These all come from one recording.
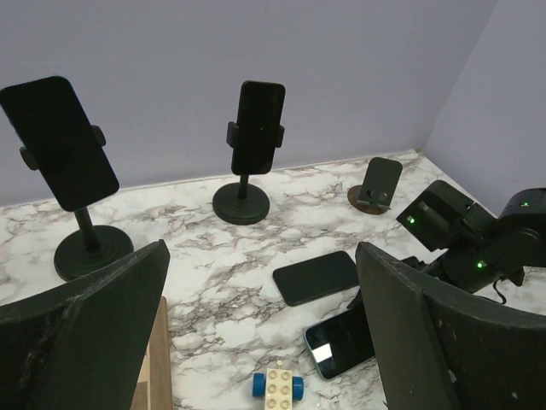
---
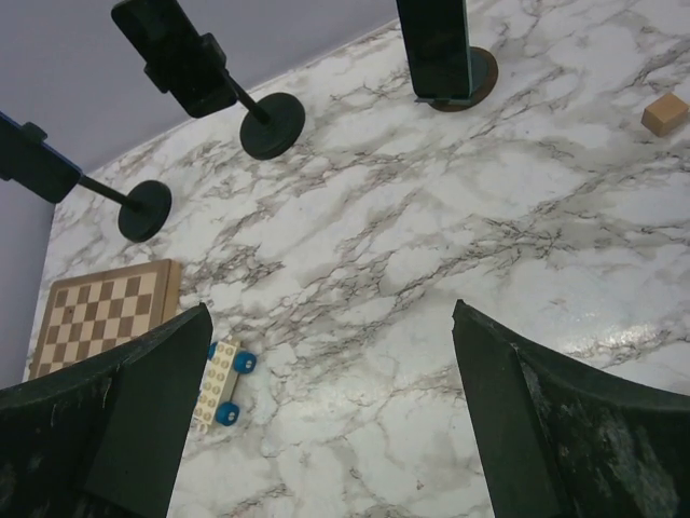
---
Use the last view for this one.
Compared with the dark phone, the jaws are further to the right in the image.
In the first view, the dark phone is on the left.
